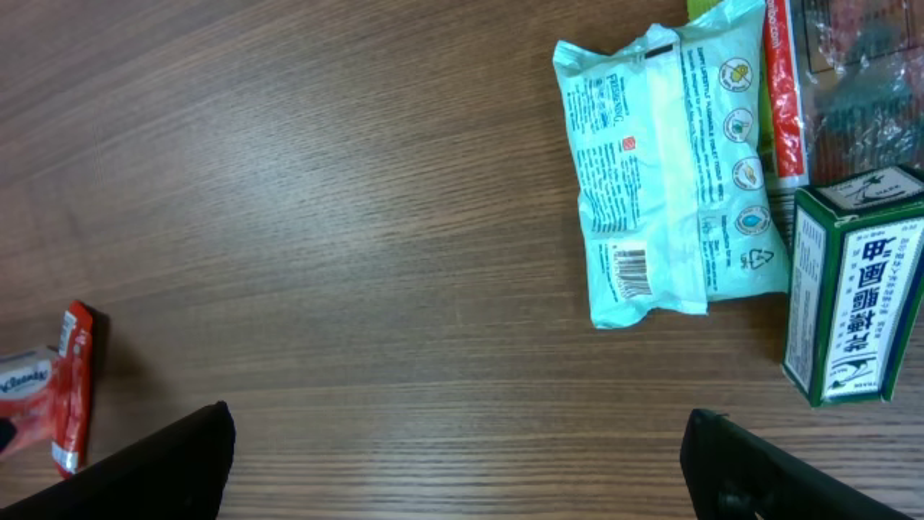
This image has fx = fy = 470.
To get to the green box near (855, 286) in this view, which way must the barcode strip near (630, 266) slide, left or right?
Answer: right
From the viewpoint of the camera, is the pale green packet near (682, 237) to the right or left of the green box near (855, 286)?
Answer: left
